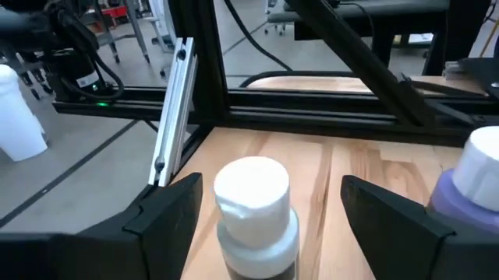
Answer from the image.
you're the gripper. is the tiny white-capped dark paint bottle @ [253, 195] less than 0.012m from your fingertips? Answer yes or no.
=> No
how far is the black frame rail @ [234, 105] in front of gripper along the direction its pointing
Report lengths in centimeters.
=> 24.2cm
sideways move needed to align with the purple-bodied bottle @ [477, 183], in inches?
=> Right 2.9in
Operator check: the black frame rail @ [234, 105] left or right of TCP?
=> Left
